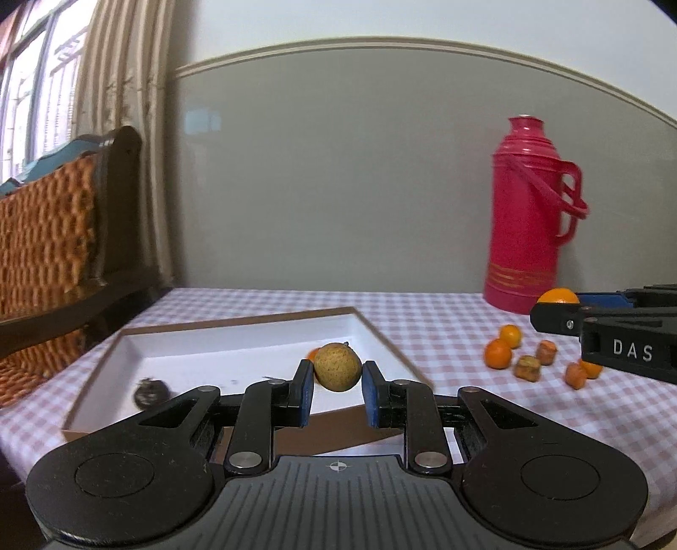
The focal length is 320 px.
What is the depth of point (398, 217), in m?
0.642
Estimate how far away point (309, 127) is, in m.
0.604
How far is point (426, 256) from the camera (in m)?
0.658
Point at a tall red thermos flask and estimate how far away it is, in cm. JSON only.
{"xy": [529, 203], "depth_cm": 46.1}
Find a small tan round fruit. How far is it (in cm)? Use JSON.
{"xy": [337, 363], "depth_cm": 14.2}
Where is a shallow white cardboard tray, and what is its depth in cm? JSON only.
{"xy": [231, 354], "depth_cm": 39.8}
